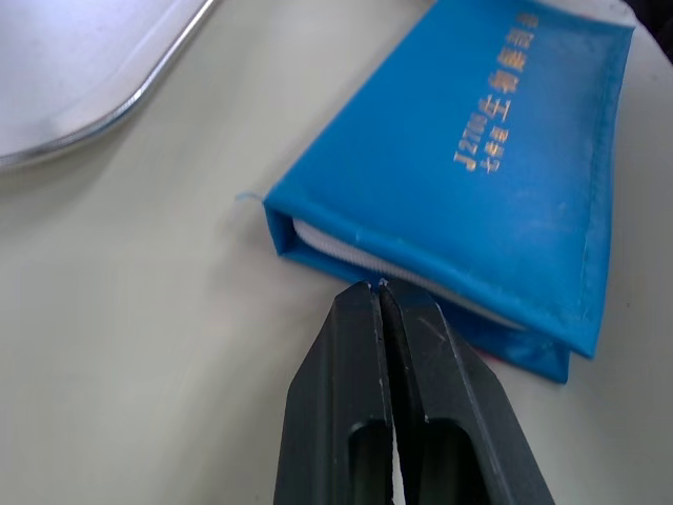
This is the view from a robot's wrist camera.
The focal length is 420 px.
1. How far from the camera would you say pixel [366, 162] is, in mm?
Approx. 108mm.
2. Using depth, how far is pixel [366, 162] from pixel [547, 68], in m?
Approx. 0.104m.
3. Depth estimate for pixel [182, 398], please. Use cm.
Approx. 10.3cm.
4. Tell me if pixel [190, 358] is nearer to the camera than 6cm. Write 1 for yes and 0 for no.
0
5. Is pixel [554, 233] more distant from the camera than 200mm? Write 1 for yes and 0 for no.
0
